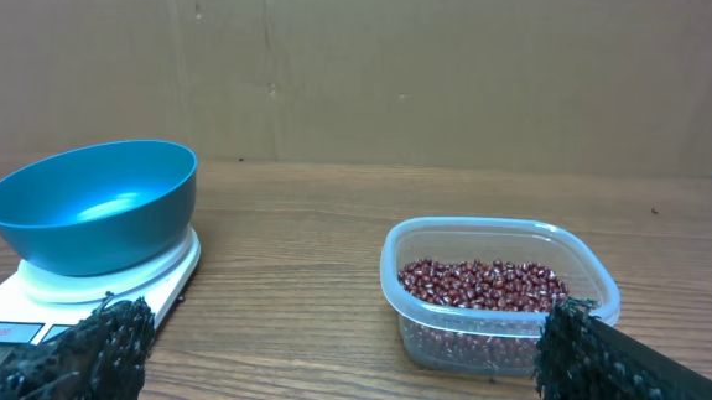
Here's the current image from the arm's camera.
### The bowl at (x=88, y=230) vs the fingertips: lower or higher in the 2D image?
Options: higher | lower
higher

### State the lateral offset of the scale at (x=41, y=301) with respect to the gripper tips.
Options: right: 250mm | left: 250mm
left: 250mm

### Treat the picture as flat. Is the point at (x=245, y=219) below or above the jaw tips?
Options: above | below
above

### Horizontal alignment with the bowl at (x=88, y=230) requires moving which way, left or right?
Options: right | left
left

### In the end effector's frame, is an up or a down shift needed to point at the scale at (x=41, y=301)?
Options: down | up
down

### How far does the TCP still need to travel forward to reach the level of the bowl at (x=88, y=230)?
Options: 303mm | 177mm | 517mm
177mm

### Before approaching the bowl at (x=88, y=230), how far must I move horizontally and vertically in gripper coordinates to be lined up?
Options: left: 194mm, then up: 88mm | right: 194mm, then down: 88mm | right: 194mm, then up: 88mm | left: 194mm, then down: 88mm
left: 194mm, then down: 88mm

